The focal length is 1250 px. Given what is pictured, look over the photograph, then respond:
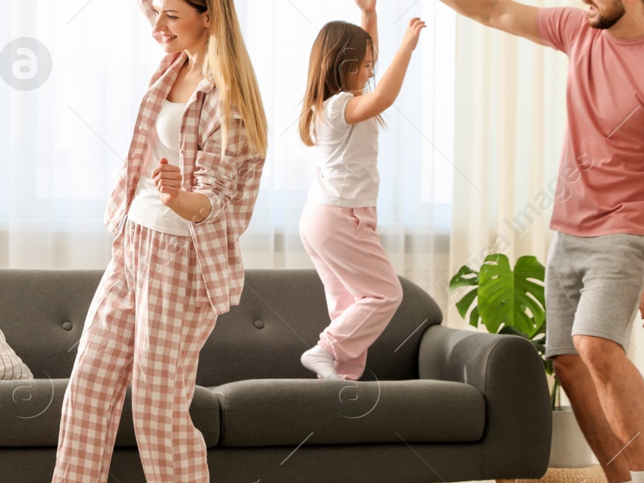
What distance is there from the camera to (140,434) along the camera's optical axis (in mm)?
2790

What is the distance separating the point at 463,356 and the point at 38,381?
119 centimetres

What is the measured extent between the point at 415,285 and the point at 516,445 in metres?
0.80

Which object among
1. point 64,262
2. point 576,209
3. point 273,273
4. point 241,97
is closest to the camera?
point 241,97

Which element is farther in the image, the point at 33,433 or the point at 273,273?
the point at 273,273

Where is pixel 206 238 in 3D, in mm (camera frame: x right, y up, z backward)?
(-254, 6, -2762)

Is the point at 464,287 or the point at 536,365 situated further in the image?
the point at 464,287

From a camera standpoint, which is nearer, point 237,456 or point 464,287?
point 237,456

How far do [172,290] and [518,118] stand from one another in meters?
3.04

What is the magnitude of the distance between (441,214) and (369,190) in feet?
5.86

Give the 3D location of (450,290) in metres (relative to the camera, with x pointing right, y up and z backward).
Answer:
(0.53, -0.20, -5.26)

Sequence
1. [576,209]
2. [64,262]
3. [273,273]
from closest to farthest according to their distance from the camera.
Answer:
[576,209] → [273,273] → [64,262]

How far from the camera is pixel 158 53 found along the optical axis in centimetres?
494

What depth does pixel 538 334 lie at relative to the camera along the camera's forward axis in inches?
182

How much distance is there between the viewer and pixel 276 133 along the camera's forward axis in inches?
200

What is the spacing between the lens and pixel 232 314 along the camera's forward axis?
3.80 metres

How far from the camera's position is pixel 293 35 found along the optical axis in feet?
16.9

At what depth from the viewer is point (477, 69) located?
5.42 meters

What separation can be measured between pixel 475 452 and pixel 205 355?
0.86 meters

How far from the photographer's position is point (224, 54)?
9.04ft

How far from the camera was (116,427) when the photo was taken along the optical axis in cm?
282

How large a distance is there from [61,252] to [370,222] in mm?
1611

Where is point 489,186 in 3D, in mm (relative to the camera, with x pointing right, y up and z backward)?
(704, 234, -5411)
